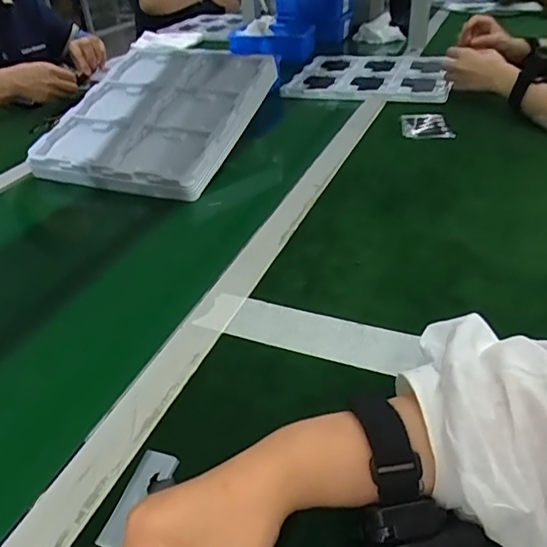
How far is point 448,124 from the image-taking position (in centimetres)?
79.3

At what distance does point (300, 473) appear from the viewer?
26.6 cm

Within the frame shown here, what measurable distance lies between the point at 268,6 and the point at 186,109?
964 millimetres

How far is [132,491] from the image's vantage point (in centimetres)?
32.4

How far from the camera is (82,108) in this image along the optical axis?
781mm

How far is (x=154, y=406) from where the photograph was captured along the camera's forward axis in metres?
0.38

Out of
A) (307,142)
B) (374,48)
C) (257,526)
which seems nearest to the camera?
(257,526)

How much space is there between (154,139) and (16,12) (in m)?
0.66

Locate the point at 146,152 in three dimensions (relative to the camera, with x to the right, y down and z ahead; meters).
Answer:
(-0.181, -0.172, 0.706)

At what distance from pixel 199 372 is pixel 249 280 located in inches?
4.63

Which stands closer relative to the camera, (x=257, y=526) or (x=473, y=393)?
(x=257, y=526)

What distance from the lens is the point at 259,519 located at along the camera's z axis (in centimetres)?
25.3

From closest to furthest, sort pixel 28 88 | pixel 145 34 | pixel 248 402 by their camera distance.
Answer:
pixel 248 402 → pixel 28 88 → pixel 145 34

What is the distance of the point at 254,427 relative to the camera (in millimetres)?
368

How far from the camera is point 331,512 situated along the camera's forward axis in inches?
11.18

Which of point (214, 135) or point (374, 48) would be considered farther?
point (374, 48)

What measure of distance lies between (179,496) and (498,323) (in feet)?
1.08

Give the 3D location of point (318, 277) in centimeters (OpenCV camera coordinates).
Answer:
(4.5, 0.4, 49.6)

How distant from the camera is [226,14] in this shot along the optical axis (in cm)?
148.3

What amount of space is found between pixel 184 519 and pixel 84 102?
0.72 meters

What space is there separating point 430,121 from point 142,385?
0.64 meters

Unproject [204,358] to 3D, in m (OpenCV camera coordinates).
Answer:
(-0.058, 0.072, 0.420)

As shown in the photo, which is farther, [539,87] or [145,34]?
[145,34]
